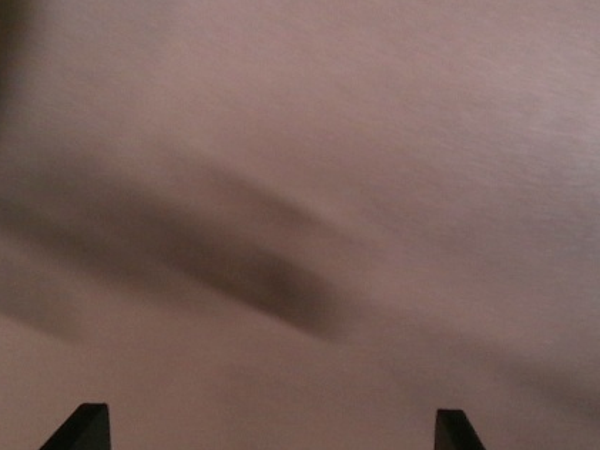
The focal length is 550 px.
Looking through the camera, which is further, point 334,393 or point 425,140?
point 334,393

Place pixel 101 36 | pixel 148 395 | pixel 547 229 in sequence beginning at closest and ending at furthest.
pixel 101 36 → pixel 547 229 → pixel 148 395

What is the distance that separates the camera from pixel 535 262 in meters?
0.183

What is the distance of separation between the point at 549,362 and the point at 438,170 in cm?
8.6

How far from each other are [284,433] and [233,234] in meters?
0.082

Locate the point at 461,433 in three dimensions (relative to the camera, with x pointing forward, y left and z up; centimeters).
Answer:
(13.2, -3.9, -5.1)

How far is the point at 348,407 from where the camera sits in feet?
0.667

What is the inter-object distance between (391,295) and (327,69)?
3.05 inches

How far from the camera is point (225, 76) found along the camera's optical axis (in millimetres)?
162

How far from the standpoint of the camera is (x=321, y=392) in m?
0.201

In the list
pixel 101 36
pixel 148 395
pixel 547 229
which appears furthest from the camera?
pixel 148 395

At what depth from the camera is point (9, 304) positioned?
0.614ft

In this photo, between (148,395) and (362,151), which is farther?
(148,395)

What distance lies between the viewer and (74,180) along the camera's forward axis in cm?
17.2

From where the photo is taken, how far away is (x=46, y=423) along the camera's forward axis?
0.205 meters

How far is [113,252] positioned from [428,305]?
0.350 ft

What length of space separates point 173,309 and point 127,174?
0.049 meters

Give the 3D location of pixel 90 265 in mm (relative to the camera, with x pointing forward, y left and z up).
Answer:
(182, 69, -13)

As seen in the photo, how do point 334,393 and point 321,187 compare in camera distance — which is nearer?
point 321,187

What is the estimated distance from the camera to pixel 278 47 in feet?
0.522

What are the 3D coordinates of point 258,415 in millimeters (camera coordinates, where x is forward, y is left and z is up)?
(204, 15, -71)

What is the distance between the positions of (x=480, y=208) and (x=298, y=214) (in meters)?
0.059

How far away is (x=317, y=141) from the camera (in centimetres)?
16.9
